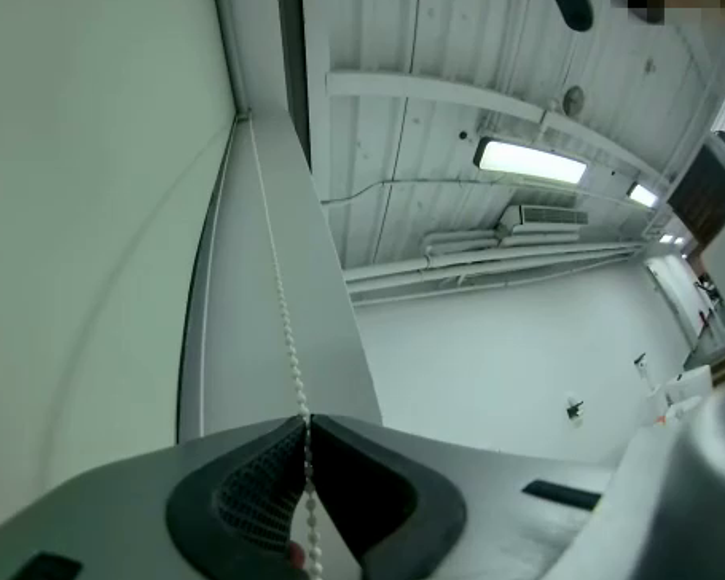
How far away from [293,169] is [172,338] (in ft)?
1.57

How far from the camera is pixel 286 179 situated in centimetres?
50.7

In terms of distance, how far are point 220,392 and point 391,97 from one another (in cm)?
162.8

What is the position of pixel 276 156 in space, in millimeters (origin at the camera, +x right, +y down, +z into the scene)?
(-217, -364, 574)

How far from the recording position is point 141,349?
15.7cm

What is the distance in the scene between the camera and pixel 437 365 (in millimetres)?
2169

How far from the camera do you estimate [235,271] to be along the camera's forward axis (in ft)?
1.11

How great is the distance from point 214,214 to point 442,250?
202.5cm

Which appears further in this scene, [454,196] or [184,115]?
[454,196]

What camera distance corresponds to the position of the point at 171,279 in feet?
0.76

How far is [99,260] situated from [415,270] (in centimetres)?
200.9

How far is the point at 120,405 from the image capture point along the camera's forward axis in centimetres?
11.4

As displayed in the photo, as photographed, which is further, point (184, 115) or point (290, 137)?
point (290, 137)

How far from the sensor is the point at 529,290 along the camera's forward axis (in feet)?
8.63

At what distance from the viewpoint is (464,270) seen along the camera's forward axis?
7.142ft

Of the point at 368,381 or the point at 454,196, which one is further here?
the point at 454,196

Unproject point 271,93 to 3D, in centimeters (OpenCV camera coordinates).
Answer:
(-31.9, -79.5, 76.4)

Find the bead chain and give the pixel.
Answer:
(293, 357)
